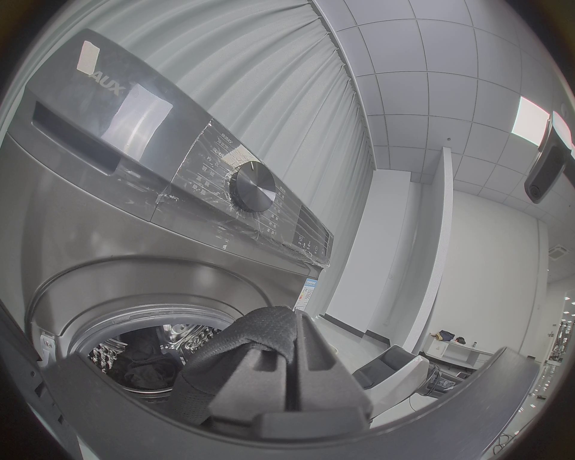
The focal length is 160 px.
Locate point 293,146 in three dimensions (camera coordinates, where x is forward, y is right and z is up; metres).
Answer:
(0.954, 0.039, 0.549)

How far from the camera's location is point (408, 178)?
236.3cm

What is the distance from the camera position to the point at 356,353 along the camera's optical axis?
4.498ft

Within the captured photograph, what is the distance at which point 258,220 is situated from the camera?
19.5 cm

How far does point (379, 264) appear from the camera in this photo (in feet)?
7.260

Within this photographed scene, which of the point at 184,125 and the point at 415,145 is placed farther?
the point at 415,145

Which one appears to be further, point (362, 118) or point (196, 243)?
point (362, 118)

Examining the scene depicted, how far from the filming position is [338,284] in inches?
94.58

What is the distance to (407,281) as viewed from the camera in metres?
2.008

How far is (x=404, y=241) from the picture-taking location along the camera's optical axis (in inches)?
87.64

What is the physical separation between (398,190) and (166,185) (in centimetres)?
319.7

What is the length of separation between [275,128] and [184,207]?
89.5 cm

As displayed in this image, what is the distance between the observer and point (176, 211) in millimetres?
126

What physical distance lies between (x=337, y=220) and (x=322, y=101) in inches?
49.09

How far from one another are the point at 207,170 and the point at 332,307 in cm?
268.0

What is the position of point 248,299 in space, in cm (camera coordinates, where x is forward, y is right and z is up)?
(23.7, -6.3, -11.3)

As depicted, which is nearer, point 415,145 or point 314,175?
point 314,175

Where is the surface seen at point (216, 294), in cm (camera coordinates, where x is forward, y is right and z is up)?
(19.2, -9.7, -8.9)

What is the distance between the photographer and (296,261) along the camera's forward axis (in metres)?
0.289

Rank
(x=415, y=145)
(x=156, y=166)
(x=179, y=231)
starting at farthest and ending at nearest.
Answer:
(x=415, y=145)
(x=179, y=231)
(x=156, y=166)

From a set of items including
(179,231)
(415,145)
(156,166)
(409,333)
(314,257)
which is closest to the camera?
(156,166)

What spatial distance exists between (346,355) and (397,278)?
59.06 inches

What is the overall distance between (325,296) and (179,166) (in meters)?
2.397
